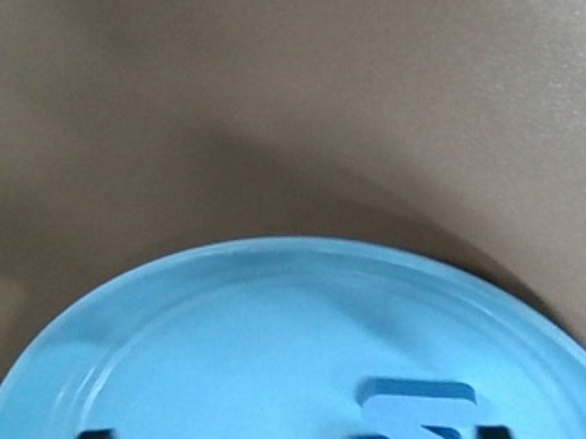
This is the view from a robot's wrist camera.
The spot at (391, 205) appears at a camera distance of 7.6 in.
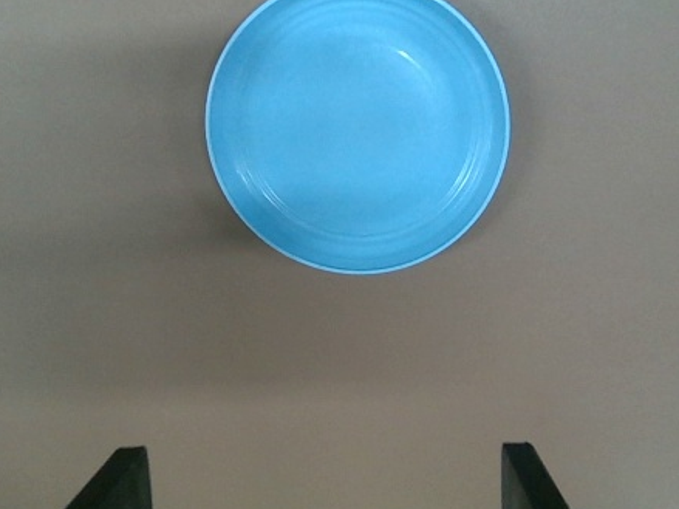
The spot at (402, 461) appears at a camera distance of 20.5 in.
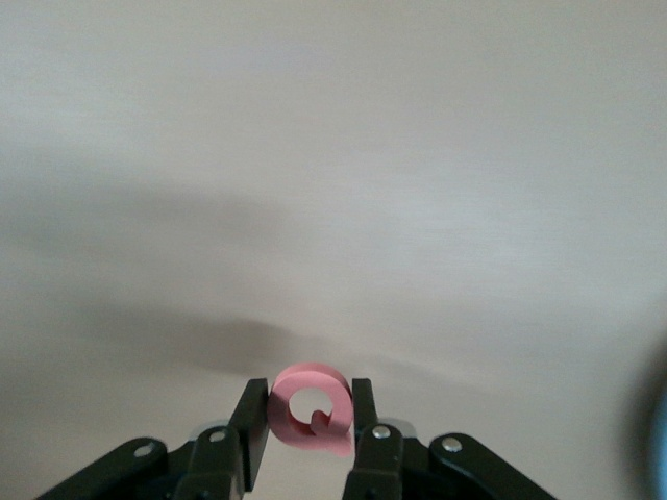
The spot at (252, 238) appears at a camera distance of 8.5 in.
